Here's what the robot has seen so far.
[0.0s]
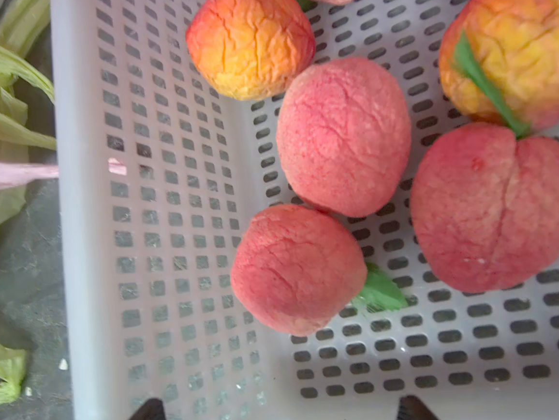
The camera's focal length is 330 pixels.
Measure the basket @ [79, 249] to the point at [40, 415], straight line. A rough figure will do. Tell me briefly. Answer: Close to 24cm.
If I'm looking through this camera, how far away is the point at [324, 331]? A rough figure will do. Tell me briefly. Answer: The point at [324, 331] sits about 19cm away.
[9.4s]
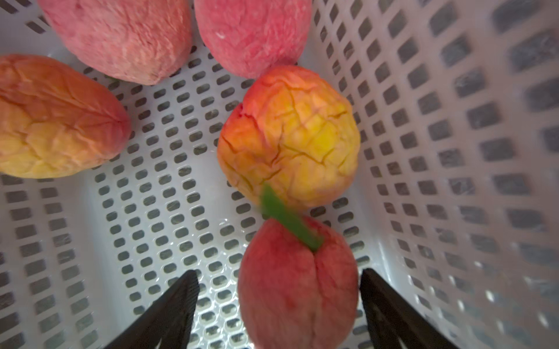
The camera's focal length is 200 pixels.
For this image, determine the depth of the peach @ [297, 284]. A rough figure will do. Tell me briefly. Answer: Roughly 8cm from the viewpoint.
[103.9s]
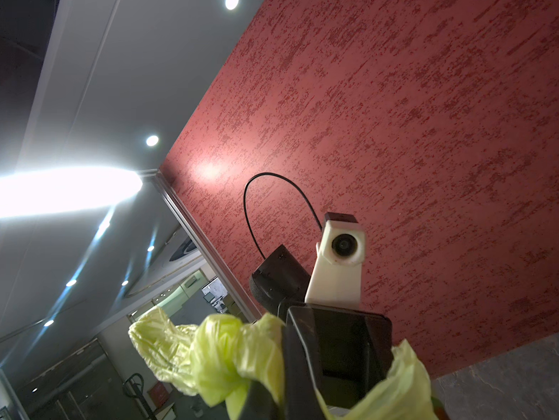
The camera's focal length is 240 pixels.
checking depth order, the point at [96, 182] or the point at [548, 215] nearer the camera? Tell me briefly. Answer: The point at [548, 215], by the look of it.
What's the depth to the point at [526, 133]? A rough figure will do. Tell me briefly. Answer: Around 47cm.
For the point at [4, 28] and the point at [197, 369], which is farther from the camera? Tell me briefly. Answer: the point at [4, 28]
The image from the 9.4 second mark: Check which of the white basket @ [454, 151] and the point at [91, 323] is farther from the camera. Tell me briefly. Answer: the point at [91, 323]
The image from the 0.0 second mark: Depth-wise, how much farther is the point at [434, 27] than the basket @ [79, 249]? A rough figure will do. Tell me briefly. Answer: Around 7cm deeper.
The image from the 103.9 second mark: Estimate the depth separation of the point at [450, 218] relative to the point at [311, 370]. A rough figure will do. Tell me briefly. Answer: That's about 40cm.
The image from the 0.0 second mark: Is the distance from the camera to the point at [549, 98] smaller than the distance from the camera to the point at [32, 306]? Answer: Yes.
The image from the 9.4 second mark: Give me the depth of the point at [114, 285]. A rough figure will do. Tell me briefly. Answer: The depth is 14cm.
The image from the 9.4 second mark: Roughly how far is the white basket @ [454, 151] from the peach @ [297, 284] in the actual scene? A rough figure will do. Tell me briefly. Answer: It's about 7cm.
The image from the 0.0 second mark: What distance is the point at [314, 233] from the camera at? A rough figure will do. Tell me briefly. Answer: Roughly 14cm from the viewpoint.
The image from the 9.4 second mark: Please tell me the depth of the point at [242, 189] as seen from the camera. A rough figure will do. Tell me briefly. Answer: The depth is 9cm.
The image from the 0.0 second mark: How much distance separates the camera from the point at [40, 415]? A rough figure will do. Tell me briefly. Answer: I'd estimate 26cm.
